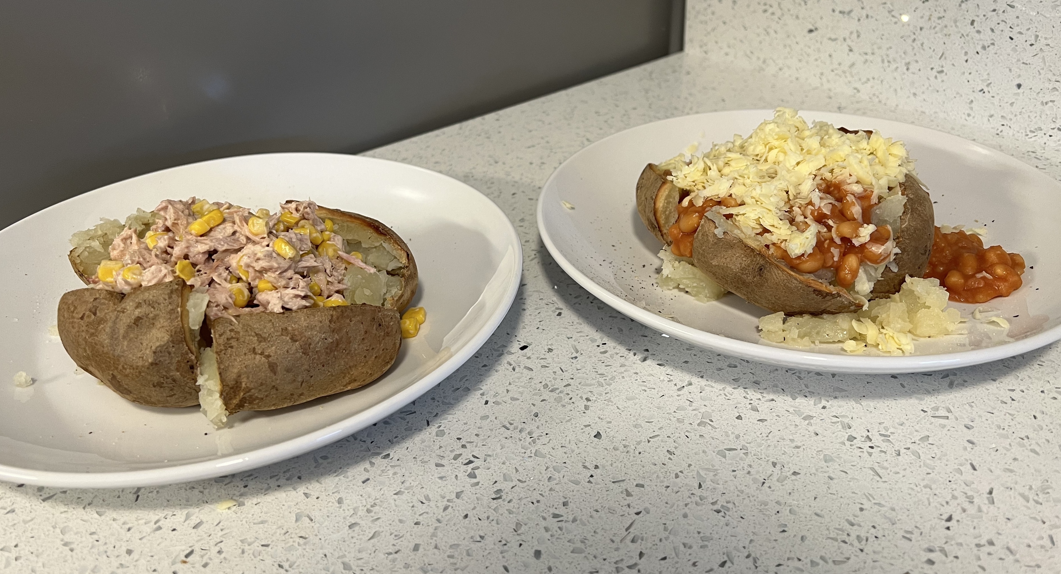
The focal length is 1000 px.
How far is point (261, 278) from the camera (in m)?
0.436
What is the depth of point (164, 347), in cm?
40.3
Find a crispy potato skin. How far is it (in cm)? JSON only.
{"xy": [775, 272], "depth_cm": 46.1}
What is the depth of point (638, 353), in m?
0.486
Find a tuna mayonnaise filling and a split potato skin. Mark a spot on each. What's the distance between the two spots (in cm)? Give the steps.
Tuna mayonnaise filling: pixel (236, 257), depth: about 44.0 cm
Split potato skin: pixel (240, 344), depth: about 40.8 cm
Difference across the image: about 3.8 cm
Depth difference = 44.0 - 40.8 = 3.2 cm
Total distance = sqrt(difference across the image^2 + depth difference^2) = sqrt(3.8^2 + 3.2^2) = 5.0 cm
